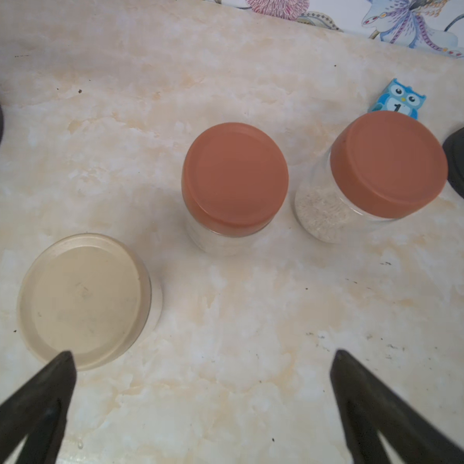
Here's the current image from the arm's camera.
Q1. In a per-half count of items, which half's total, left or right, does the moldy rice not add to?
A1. left

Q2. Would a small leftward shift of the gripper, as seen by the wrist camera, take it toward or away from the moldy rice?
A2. away from

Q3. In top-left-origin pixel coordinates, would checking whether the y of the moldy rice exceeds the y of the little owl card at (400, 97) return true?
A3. yes

